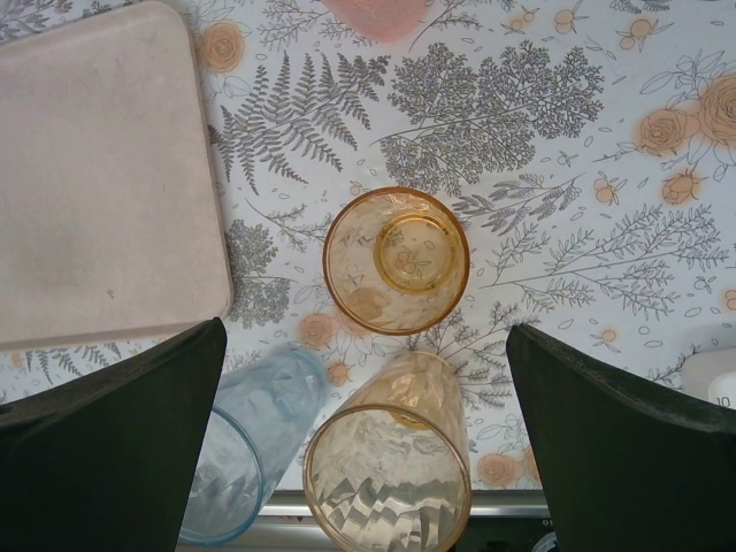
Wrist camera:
The spot at 589,490 and the spot at 661,150: which one is nearer to the camera?
=> The spot at 589,490
If I'm looking through this camera, how far away is the spot at 186,307?
=> Approximately 38.7 cm
Tell me if the spot at 229,278 is beyond 60 cm from the camera. Write 1 for yes and 0 for no.
=> 0
Give me the depth of the spot at 170,309.
=> Approximately 39.2 cm
In this image, which is closer: the spot at 699,530 or the spot at 361,444?
=> The spot at 699,530
Taking depth into account, what's the distance between the spot at 170,309 and the spot at 589,490?
=> Approximately 37.0 cm
Please estimate how far the spot at 361,444 lies from the spot at 699,530.
=> Approximately 19.8 cm
